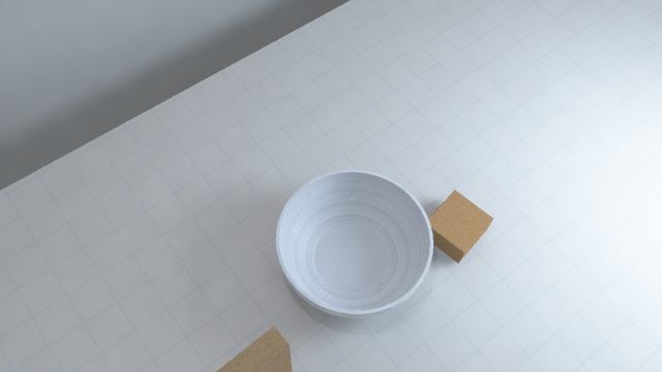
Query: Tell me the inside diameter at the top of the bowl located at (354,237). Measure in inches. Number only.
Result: 7.4
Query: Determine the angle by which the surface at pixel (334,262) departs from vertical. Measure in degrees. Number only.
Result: 90
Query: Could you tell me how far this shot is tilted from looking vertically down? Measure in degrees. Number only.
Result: 29
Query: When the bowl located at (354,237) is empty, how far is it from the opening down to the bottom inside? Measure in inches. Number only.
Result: 2.6
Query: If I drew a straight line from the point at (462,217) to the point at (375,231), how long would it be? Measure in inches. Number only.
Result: 4.7
